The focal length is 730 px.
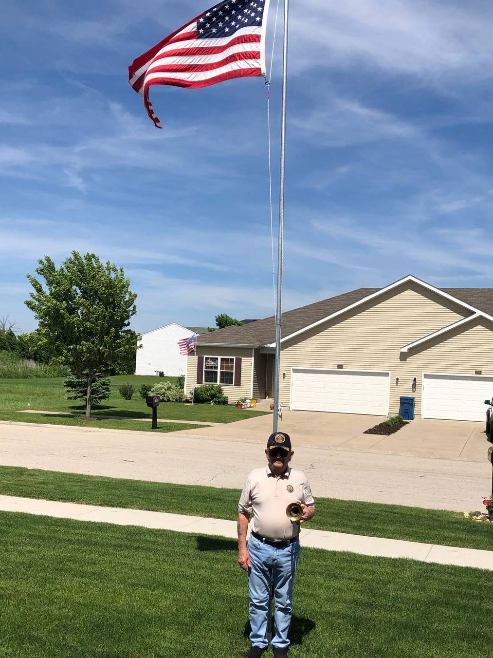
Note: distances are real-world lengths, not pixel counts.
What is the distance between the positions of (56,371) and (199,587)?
6468 centimetres

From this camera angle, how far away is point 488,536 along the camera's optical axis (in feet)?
36.3

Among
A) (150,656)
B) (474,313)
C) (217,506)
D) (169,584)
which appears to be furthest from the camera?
(474,313)

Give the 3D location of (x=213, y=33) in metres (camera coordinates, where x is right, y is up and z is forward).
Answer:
(-0.52, 4.64, 11.75)

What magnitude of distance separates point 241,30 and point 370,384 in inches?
1073

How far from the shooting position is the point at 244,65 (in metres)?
11.4

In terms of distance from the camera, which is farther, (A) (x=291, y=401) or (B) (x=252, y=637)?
(A) (x=291, y=401)

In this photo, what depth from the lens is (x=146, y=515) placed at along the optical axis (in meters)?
11.8

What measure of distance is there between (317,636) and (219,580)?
1891 mm

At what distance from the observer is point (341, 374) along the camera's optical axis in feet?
124

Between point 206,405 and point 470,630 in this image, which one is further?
point 206,405

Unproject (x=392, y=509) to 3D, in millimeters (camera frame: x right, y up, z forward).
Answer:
(2673, -3287, 13163)

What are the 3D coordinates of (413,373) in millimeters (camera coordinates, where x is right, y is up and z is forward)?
(8237, -2198, 35909)

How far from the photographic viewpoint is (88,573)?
7891 mm

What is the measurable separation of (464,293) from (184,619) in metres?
39.0

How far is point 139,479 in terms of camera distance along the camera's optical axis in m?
15.6

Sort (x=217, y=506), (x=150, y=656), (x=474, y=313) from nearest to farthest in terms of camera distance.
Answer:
(x=150, y=656)
(x=217, y=506)
(x=474, y=313)

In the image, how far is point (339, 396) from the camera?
37.5 m

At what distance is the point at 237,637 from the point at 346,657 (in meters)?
0.97

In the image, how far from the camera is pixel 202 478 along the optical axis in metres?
16.2

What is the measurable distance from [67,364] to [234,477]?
1425 centimetres

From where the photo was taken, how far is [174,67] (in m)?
11.9

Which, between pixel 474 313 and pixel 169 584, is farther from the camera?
pixel 474 313
